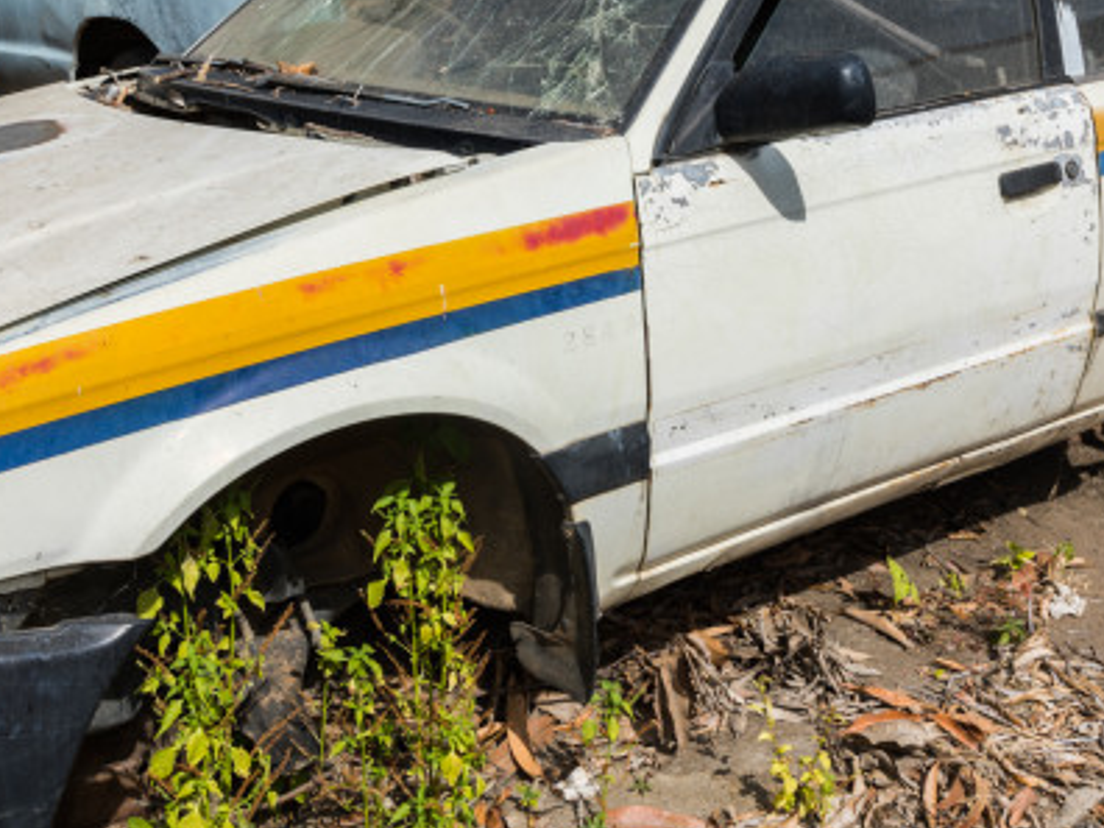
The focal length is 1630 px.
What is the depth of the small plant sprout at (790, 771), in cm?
304.7
